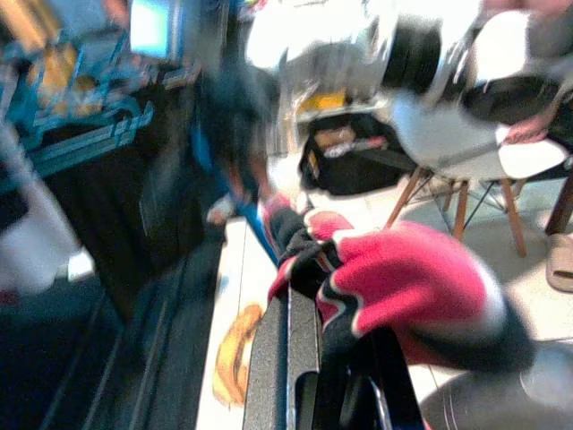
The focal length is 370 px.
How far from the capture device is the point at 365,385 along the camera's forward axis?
65mm

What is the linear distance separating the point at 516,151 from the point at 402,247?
951 millimetres

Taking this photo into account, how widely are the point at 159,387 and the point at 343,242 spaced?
1.059m

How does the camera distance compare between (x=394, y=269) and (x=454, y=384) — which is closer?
(x=394, y=269)

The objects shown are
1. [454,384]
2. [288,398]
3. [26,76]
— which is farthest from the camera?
[26,76]

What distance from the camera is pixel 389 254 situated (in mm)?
67

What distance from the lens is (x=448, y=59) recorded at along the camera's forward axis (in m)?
0.267

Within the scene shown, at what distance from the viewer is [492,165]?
880 mm

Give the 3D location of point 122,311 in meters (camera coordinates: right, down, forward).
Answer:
(-0.427, 0.255, 0.936)

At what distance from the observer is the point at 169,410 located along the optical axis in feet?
3.049

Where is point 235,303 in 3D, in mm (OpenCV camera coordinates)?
(-172, 298, 1195)

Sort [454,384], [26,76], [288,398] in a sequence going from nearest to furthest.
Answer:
[288,398]
[454,384]
[26,76]

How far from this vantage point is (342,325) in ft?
0.231

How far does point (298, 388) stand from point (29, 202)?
2.772 feet

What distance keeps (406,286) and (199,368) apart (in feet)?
3.451

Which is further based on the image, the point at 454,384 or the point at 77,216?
the point at 77,216

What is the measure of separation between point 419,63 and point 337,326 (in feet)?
0.841

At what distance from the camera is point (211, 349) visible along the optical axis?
106.0 cm

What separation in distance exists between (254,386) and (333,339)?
1.7 cm

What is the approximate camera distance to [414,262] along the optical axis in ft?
0.211

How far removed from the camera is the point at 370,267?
0.226 feet

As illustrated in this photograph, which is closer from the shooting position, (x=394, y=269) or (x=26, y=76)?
(x=394, y=269)

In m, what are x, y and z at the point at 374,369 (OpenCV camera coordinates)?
(0.016, 0.028, 0.065)
